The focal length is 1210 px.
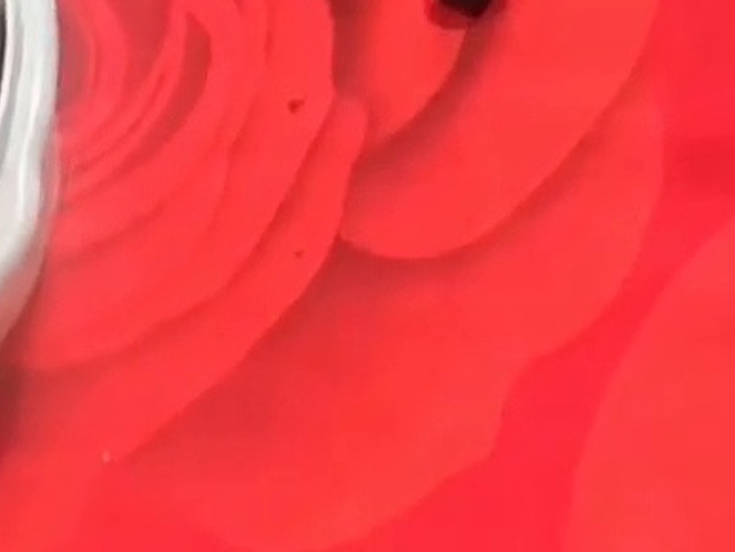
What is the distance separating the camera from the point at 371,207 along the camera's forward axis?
0.288 metres

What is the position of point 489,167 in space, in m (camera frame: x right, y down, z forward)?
(0.029, -0.026, 0.288)

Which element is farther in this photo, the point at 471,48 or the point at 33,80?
the point at 471,48

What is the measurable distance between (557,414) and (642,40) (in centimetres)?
9.4

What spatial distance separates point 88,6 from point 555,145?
0.118 metres

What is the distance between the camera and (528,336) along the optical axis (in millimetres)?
279

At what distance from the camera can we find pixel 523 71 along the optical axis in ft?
0.962

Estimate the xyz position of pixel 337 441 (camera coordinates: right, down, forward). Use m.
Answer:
(-0.007, 0.038, 0.277)

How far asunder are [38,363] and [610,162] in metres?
0.140

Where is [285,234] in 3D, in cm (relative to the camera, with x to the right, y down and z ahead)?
(-1.9, -1.0, 28.6)

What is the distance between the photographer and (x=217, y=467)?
0.274m

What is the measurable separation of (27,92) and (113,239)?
7.0 centimetres

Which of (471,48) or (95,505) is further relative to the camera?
(471,48)

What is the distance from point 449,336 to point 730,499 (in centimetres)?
7.2

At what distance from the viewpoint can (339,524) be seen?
0.901ft

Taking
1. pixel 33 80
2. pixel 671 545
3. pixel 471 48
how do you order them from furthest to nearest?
1. pixel 471 48
2. pixel 671 545
3. pixel 33 80

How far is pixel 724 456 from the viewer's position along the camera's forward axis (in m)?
0.275

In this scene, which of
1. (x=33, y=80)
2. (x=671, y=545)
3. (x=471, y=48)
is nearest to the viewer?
(x=33, y=80)

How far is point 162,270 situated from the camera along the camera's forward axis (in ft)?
0.923

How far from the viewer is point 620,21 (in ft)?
0.968

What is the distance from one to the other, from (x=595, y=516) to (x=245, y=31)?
14.2cm

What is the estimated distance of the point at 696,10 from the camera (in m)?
0.298

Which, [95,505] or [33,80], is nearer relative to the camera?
[33,80]
